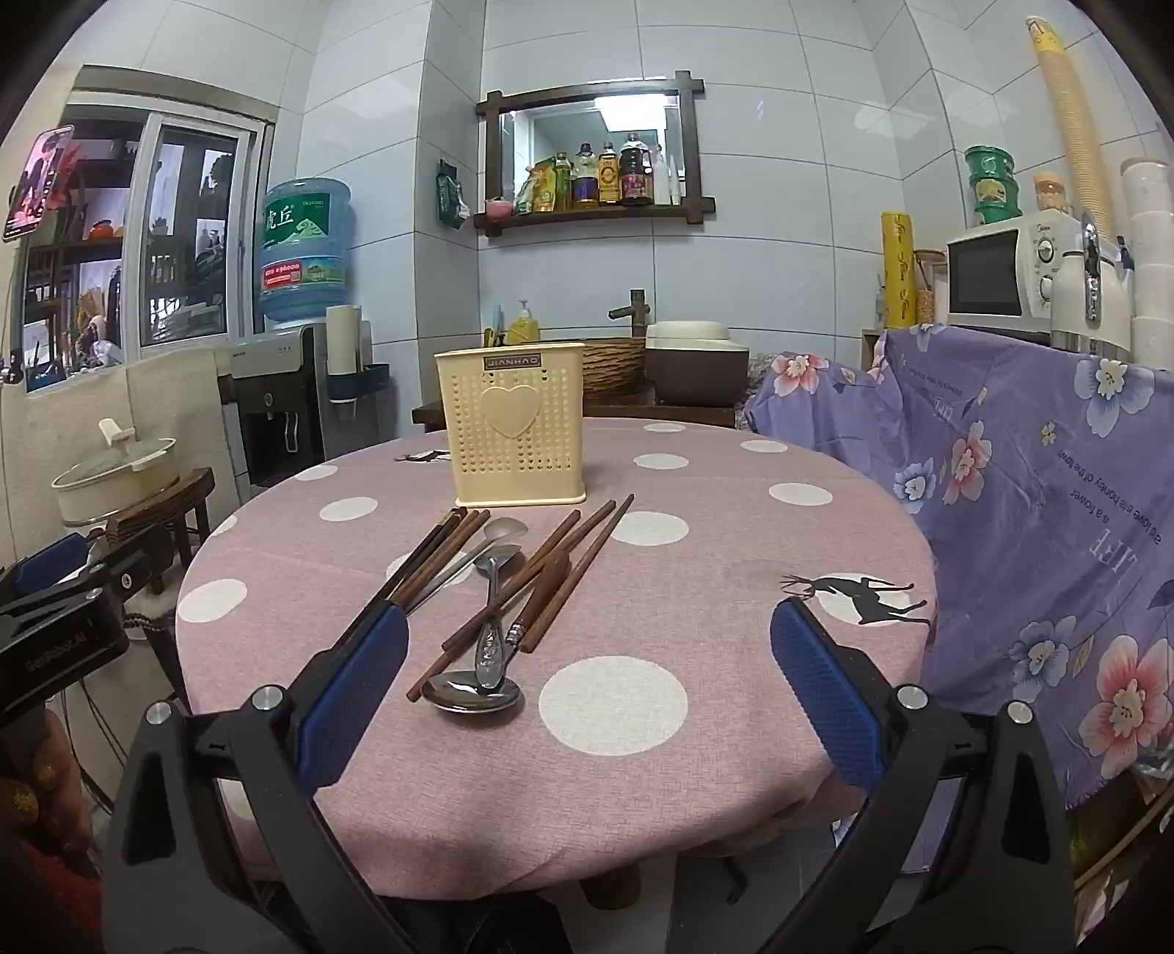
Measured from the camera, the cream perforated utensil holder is sixteen inches away.
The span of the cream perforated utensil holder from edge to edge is five inches.
